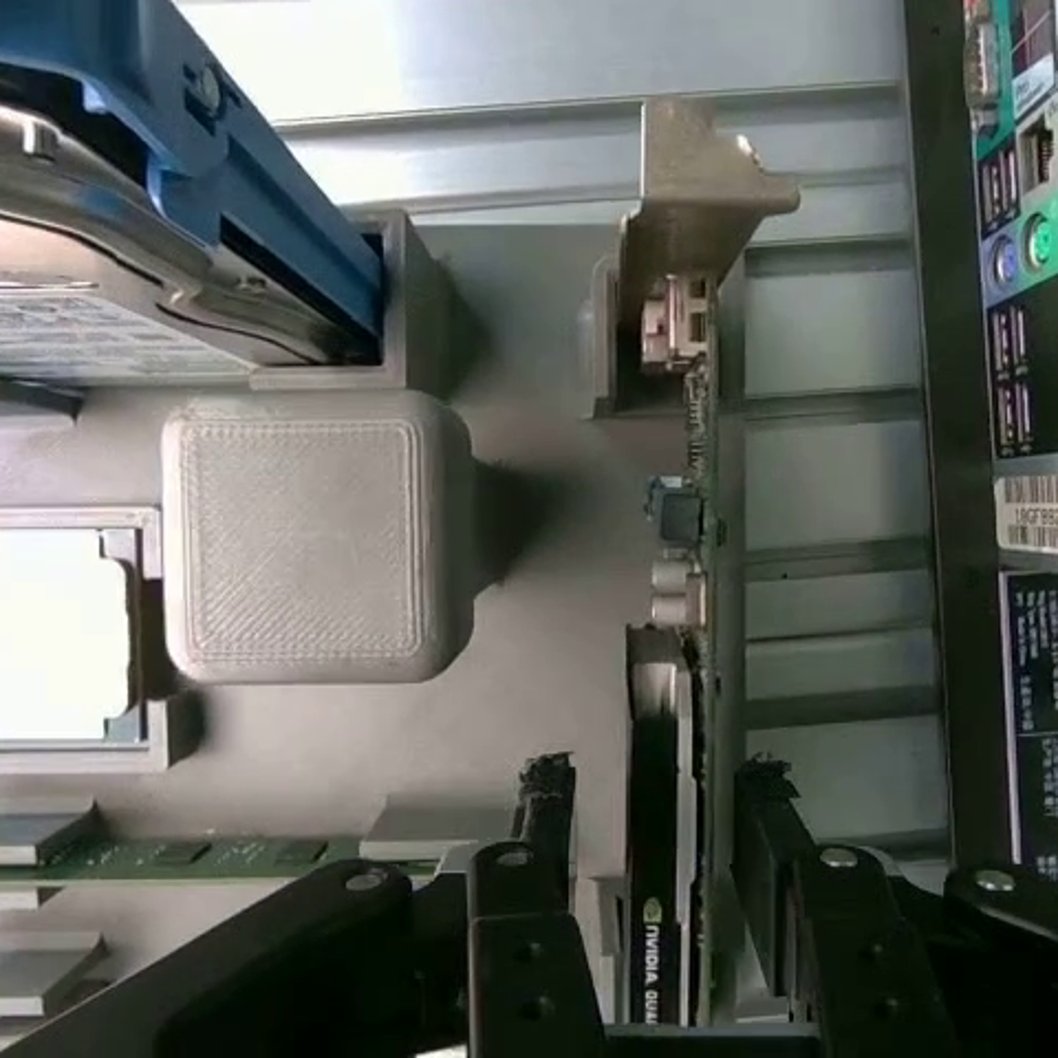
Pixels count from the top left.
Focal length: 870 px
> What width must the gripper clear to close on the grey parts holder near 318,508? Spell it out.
Thirty millimetres
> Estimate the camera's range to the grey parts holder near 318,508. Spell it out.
Eighty-three millimetres
